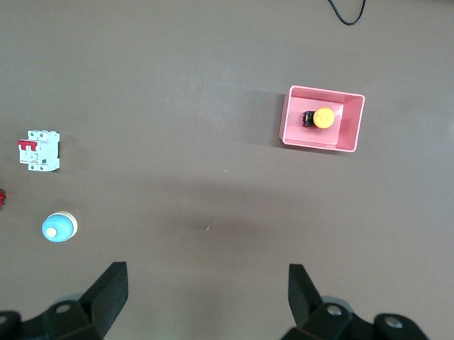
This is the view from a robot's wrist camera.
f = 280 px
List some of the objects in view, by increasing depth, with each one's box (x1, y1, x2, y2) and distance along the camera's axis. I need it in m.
- red plastic part: [18, 140, 38, 151], 0.507 m
- white circuit breaker: [18, 130, 60, 171], 0.518 m
- pink plastic tray: [279, 86, 365, 152], 0.561 m
- blue and white bottle: [42, 211, 77, 242], 0.561 m

